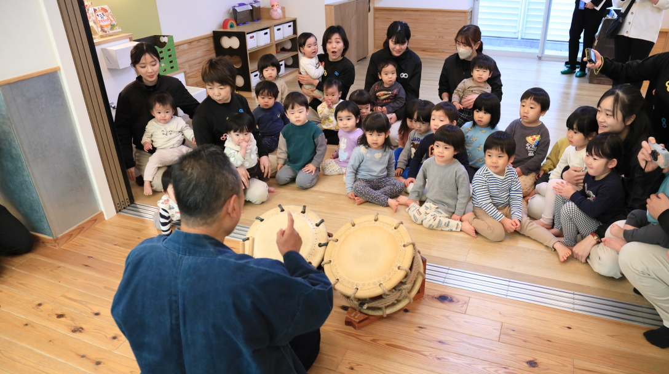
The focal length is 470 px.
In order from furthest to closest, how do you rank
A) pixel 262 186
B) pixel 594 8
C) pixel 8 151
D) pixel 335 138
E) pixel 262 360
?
pixel 594 8 → pixel 335 138 → pixel 262 186 → pixel 8 151 → pixel 262 360

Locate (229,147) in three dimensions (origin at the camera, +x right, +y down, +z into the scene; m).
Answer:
(-0.72, -0.27, 3.25)

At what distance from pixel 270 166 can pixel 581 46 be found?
5116mm

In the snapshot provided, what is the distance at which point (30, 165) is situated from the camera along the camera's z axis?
2.66 metres

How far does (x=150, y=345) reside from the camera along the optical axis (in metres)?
1.30

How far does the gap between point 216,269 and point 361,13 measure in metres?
6.20

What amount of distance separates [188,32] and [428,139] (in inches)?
130

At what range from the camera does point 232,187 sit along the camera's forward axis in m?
1.36

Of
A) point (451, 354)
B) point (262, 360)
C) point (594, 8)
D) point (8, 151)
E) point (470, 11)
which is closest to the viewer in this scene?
point (262, 360)

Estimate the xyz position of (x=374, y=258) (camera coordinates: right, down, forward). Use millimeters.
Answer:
(177, 319, 2105)

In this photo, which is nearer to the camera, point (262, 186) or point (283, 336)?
point (283, 336)

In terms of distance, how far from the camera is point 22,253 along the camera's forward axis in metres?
2.82

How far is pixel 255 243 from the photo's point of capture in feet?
7.50

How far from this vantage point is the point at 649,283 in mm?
2090

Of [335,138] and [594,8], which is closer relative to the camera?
[335,138]

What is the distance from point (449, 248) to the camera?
274cm

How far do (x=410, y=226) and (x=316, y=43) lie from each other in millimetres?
2079

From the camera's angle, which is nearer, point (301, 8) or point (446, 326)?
point (446, 326)

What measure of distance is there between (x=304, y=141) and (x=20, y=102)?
1785mm

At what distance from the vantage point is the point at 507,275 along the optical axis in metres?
2.49

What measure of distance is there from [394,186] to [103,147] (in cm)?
193

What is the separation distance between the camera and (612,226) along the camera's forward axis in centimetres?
236

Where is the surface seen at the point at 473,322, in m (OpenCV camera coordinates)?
(0.65, 0.63, 2.20)
